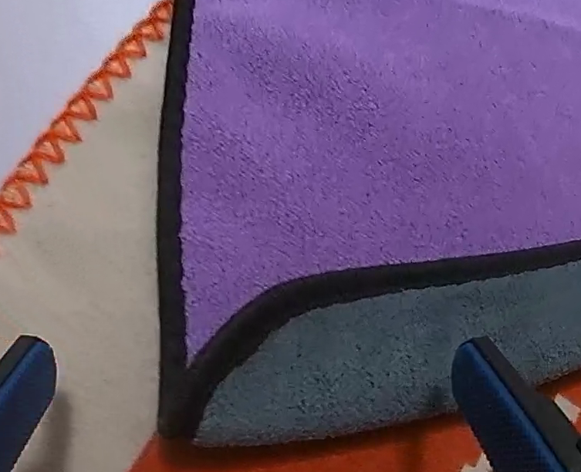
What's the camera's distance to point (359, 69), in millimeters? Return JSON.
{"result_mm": 162}

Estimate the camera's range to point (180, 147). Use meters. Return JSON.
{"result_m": 0.142}

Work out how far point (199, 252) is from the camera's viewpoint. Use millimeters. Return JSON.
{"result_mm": 135}

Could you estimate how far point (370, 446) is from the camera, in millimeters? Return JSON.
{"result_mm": 138}

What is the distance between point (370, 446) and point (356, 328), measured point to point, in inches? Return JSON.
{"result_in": 1.7}

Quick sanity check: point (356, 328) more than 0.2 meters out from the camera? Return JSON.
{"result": false}

